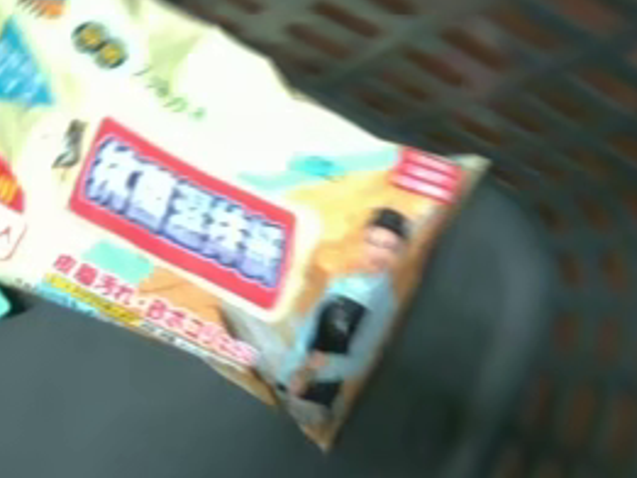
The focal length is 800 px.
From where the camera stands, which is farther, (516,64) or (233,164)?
(233,164)

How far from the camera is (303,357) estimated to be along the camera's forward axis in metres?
0.30

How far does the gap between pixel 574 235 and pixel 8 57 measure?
247 millimetres

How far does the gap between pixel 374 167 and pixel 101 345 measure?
0.13 meters

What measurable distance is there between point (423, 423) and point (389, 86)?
15.5 cm

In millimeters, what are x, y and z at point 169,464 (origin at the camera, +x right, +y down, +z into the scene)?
(-62, 93, 318)

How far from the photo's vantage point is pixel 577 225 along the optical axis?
1.181ft

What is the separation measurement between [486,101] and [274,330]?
0.11 meters

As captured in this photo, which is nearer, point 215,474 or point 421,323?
point 215,474

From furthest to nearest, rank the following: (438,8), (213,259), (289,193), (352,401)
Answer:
(352,401) → (289,193) → (213,259) → (438,8)

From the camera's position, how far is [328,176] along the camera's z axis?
0.31 meters

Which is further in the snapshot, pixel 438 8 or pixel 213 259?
pixel 213 259

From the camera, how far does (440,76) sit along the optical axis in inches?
11.39

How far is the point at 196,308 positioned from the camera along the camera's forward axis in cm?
27.7

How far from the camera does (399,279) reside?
1.046ft

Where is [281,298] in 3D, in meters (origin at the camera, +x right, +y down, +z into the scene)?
(-0.014, 0.023, 0.295)

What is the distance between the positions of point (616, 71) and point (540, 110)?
0.04 m

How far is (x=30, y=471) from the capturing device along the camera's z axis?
0.30 m

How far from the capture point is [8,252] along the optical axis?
0.830ft

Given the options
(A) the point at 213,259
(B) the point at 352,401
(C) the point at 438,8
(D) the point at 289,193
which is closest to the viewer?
(C) the point at 438,8

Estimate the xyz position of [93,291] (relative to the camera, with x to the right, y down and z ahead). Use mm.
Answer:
(-77, 18, 264)

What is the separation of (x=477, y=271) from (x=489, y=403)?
6.2cm

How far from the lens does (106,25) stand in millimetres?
271
